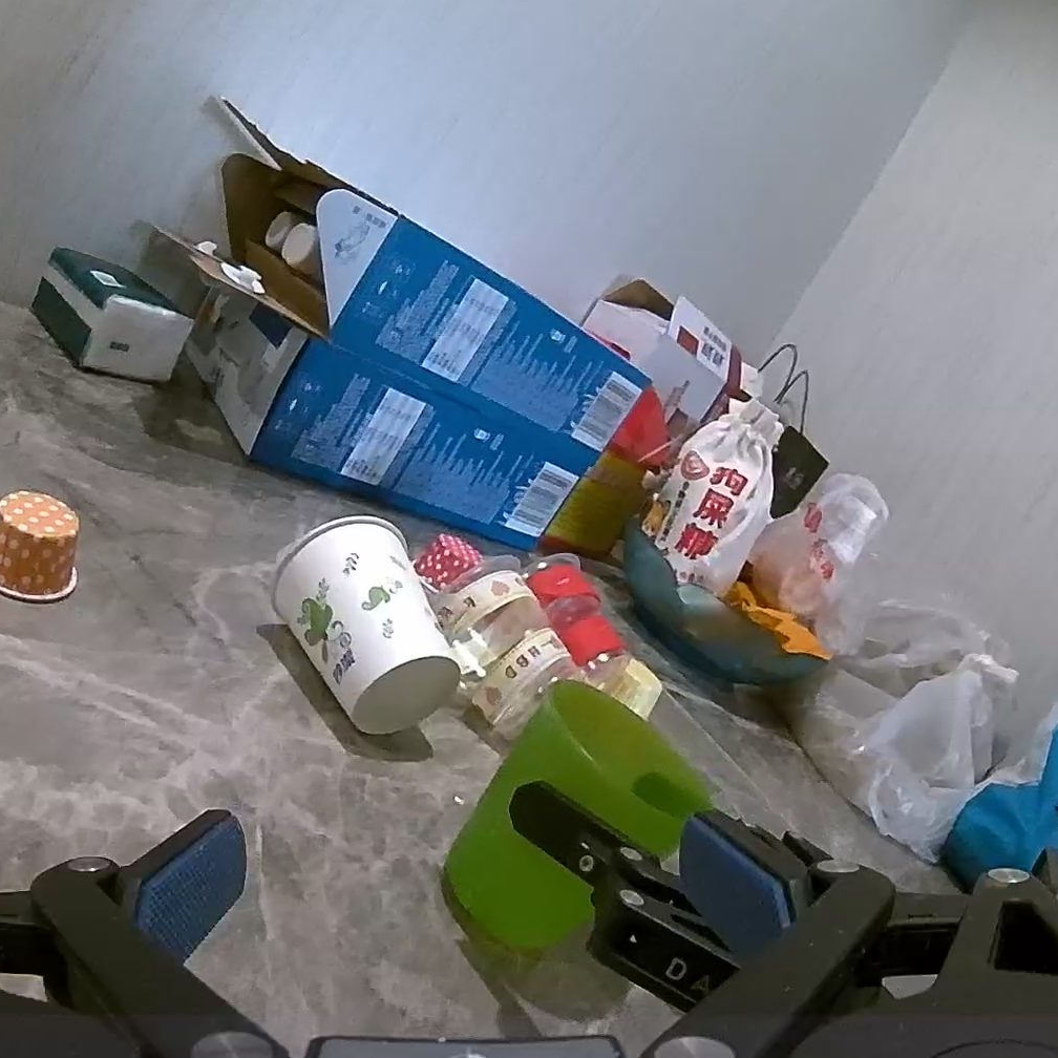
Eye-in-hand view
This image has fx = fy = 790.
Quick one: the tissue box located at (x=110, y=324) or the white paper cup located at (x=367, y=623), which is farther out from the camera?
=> the tissue box
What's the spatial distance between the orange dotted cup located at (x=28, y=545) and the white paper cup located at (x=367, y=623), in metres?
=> 0.14 metres
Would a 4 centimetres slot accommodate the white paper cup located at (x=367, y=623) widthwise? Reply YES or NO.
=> NO
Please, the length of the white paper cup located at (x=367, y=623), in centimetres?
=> 10 centimetres
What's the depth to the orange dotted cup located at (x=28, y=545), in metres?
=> 0.27 metres
